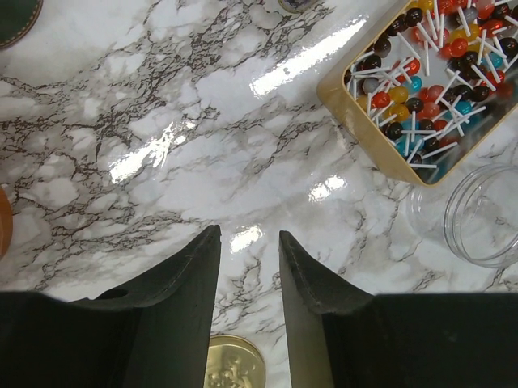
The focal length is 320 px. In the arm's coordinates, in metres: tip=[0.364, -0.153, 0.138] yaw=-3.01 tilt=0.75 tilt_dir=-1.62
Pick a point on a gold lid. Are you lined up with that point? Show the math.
Gold lid: pixel (235, 364)
Where the gripper would land if it went straight down: (229, 200)
Offset right in the picture: about 0.001 m
Offset up in the picture: about -0.149 m
Picture right, in the arm's axes = (cos(yaw), sin(yaw)) = (cos(-3.01), sin(-3.01)) = (-0.991, -0.131)
Picture up, in the arm's axes = (-sin(yaw), cos(yaw)) = (0.131, -0.991)
Move = offset right * picture right + offset up * picture up = 0.001 * (-0.991, -0.131) + (-0.149) * (0.131, -0.991) = (-0.021, 0.148) m
New position = tip + move = (0.364, -0.153) + (-0.021, 0.148) = (0.343, -0.005) m
Distance to move = sqrt((-0.021)^2 + 0.148^2) = 0.149 m
Lined up (within 0.02 m)? 0.149 >= 0.02, so no
